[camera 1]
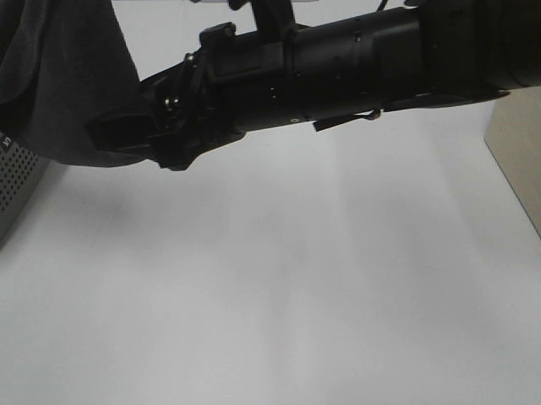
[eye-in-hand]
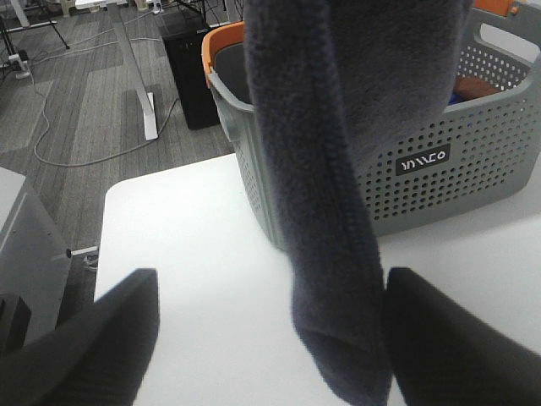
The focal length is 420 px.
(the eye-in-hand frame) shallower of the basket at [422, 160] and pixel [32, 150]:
The basket at [422, 160].
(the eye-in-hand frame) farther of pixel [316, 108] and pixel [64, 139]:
Pixel [64, 139].
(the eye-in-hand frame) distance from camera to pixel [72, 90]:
2.605 m.
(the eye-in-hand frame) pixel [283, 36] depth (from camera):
0.086 m.
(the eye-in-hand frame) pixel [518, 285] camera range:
0.424 m.
